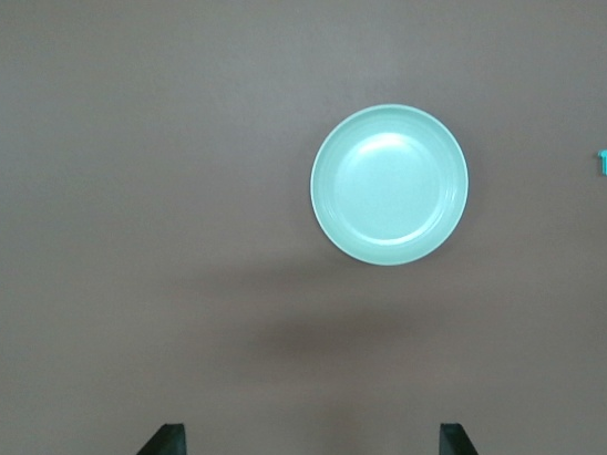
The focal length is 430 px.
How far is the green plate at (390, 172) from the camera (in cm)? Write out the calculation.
Physical size ≈ 19.6 cm
Edges: (332, 241), (445, 129)
Size in pixels = √((445 − 332)² + (241 − 129)²) = 159 px
Distance from the camera = focal length × physical size ÷ size in pixels = 430 × 19.6 ÷ 159 = 53.0 cm
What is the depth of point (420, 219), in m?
0.56
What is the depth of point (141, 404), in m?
0.62
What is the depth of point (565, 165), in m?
0.56
